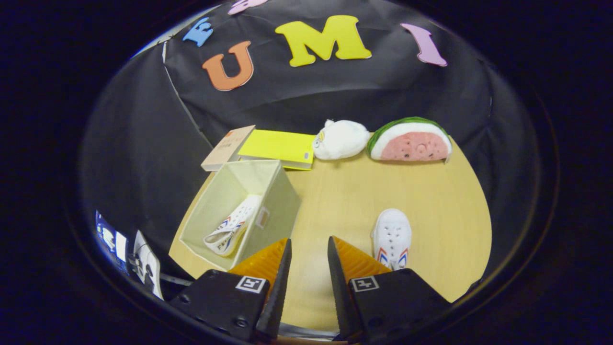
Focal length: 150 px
Prompt: Please tell me the depth of the white plush toy located at column 340, row 139 as seen from the camera.
Response: roughly 46.4 cm

Prompt: Looking at this photo, what's the depth of the table located at column 345, row 191?
Response: roughly 44.0 cm

Prompt: checking depth order, the yellow book located at column 280, row 147 or the watermelon-slice plush located at column 411, row 140 nearer the camera?
Response: the watermelon-slice plush

Prompt: which of the pale green fabric storage box located at column 280, row 201 and the tan book located at column 227, row 147 does the camera see from farther away
Response: the tan book

Prompt: how far away is the spot at pixel column 272, row 101 from the camera in this shot
Response: roughly 66.0 cm

